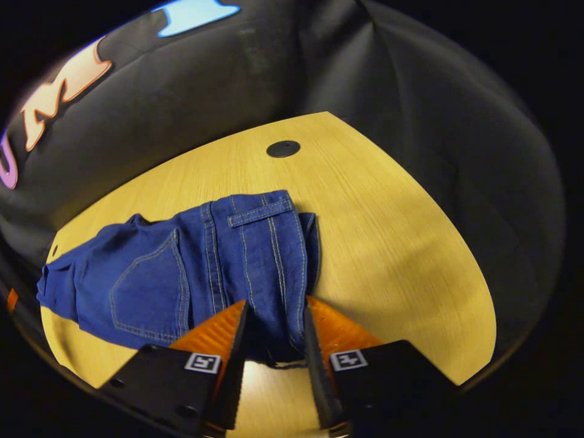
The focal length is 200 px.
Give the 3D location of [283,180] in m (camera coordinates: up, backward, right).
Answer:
(0.052, -0.233, -0.009)

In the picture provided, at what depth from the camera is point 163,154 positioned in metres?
0.35

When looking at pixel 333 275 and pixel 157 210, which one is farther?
pixel 157 210

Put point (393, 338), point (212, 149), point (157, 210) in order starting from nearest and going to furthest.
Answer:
1. point (393, 338)
2. point (157, 210)
3. point (212, 149)

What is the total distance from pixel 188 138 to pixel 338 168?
32.8cm

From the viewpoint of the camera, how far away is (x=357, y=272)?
14.6 cm

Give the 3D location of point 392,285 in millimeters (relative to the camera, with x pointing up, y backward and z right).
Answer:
(-59, -133, 82)

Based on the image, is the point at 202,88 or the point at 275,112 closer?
the point at 202,88

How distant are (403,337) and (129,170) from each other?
57.5cm

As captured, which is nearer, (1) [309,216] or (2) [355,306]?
(2) [355,306]

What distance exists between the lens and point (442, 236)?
0.15 metres

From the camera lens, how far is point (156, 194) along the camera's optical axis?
276 mm

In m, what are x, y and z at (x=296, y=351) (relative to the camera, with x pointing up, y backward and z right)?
(-0.102, -0.104, 0.005)

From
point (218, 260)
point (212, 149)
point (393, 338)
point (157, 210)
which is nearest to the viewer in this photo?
point (393, 338)

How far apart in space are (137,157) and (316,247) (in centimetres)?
44.0

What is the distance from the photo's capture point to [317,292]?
0.467 ft

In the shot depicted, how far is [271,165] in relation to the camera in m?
0.26

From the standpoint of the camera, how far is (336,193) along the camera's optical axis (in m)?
0.20

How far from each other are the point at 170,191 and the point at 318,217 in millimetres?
243

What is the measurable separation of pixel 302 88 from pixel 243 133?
171 millimetres

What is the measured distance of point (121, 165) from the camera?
1.014ft

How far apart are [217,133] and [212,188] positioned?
20.4cm

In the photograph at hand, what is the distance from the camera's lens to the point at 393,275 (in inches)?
5.42
